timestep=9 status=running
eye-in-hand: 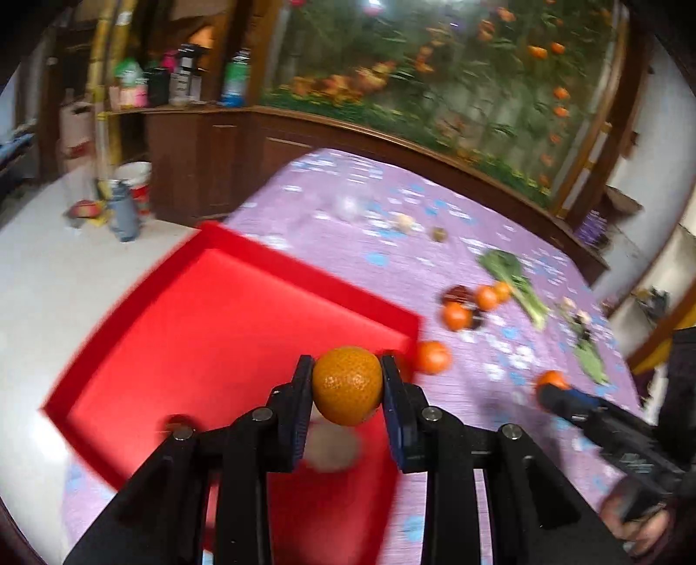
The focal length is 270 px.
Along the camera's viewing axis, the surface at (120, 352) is 15 centimeters out.
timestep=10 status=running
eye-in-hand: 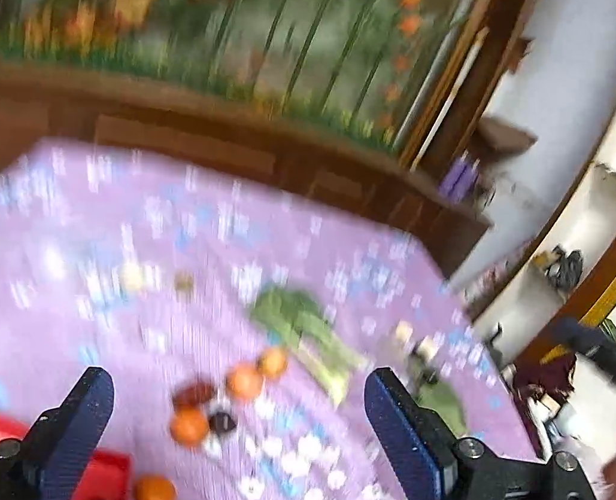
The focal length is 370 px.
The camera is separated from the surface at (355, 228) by 79 centimeters.
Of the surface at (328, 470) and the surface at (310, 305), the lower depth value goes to the surface at (328, 470).
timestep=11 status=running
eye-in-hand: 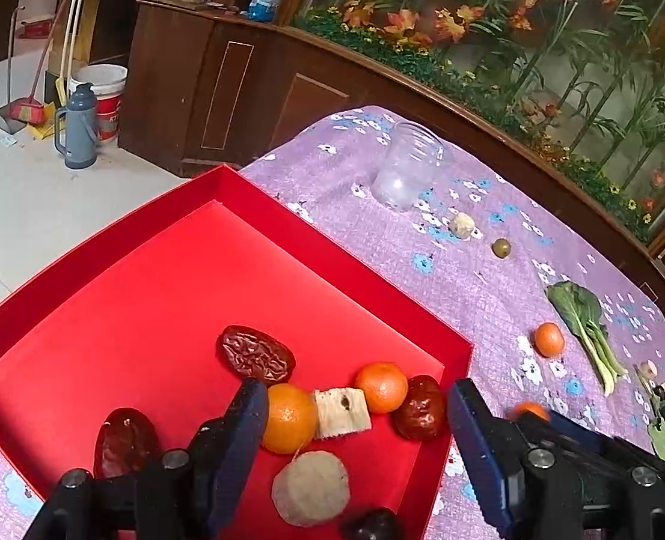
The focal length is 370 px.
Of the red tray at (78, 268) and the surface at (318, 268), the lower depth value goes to the red tray at (78, 268).
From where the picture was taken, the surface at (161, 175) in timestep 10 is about 61 centimeters away.
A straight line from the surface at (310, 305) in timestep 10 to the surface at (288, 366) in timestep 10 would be 12 centimeters long.
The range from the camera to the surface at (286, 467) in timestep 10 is 30 centimeters.
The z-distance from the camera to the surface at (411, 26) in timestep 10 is 127 centimeters.
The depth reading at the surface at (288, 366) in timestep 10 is 40 centimeters.
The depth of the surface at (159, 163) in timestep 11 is 145 centimeters.
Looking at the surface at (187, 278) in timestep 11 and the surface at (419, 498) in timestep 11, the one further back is the surface at (187, 278) in timestep 11.
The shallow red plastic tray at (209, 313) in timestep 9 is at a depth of 20 centimeters.
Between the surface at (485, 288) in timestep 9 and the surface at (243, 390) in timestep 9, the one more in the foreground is the surface at (243, 390) in timestep 9.
